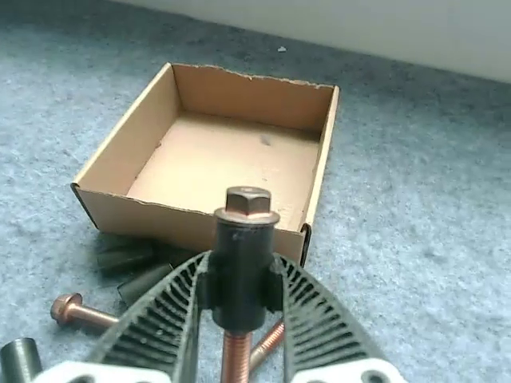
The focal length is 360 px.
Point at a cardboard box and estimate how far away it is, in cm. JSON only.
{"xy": [208, 129], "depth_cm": 33.3}
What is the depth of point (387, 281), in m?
0.239
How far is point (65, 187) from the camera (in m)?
0.288
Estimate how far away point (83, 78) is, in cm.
39.0
